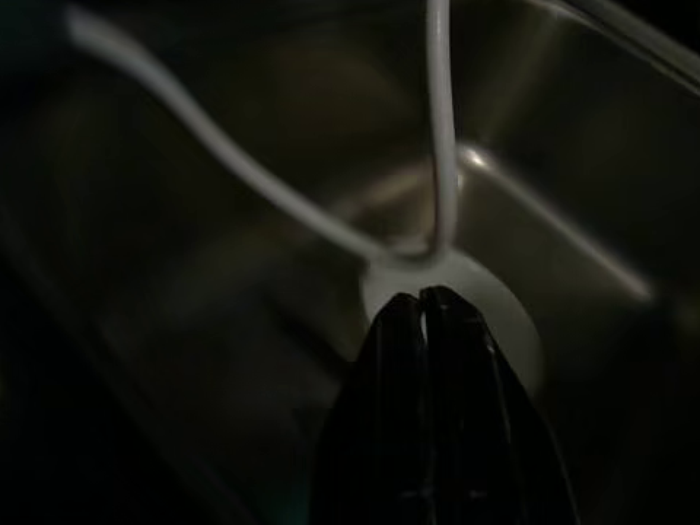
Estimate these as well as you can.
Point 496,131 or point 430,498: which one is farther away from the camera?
point 496,131

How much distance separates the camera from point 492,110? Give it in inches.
approximately 22.3 inches

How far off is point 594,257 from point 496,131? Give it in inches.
approximately 6.2 inches

